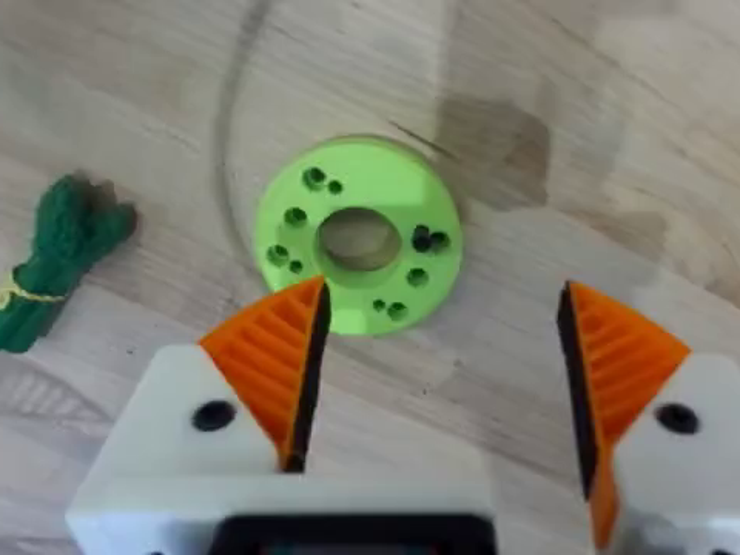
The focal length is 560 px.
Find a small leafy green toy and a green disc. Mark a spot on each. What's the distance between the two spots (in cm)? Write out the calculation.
Small leafy green toy: pixel (85, 224), depth ≈ 23.9 cm
Green disc: pixel (358, 171), depth ≈ 22.7 cm
Offset across the image ≈ 11.9 cm
Depth offset = 23.9 - 22.7 = 1.2 cm
Total distance = √(offset across the image² + depth offset²) = √(11.9² + 1.2²) = 12.0 cm
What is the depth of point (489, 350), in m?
0.287
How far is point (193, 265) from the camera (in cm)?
26.6
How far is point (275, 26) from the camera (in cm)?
22.3
